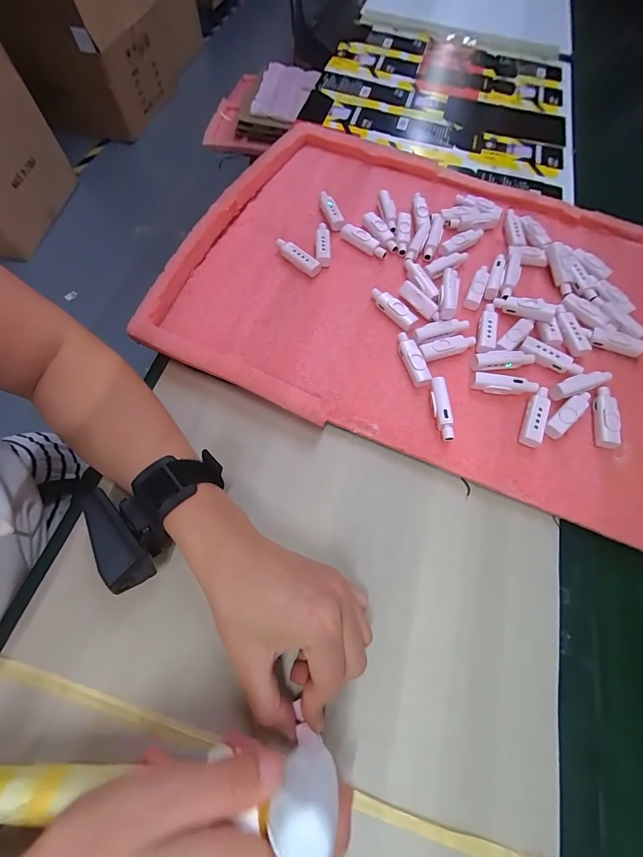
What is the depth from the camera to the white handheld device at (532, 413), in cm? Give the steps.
Opposite edges: (543, 386), (528, 446)
True span across the line of sight ~ 5.4 cm
Apparent span = sqrt((543 - 528)**2 + (446 - 386)**2) = 62 px
Focal length ~ 350 px
Depth = focal length * true span / apparent span = 350 * 5.4 / 62 = 30.5 cm
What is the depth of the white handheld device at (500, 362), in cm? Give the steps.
Opposite edges: (473, 361), (535, 360)
True span across the line of sight ~ 5.7 cm
Apparent span = sqrt((535 - 473)**2 + (361 - 360)**2) = 62 px
Depth = focal length * true span / apparent span = 350 * 5.7 / 62 = 32.2 cm
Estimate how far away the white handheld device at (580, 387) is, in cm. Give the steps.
Opposite edges: (549, 394), (610, 373)
True span across the line of sight ~ 5.9 cm
Apparent span = sqrt((610 - 549)**2 + (394 - 373)**2) = 65 px
Depth = focal length * true span / apparent span = 350 * 5.9 / 65 = 31.8 cm
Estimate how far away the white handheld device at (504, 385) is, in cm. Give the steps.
Opposite edges: (471, 382), (538, 388)
True span across the line of sight ~ 6.1 cm
Apparent span = sqrt((538 - 471)**2 + (388 - 382)**2) = 67 px
Depth = focal length * true span / apparent span = 350 * 6.1 / 67 = 31.9 cm
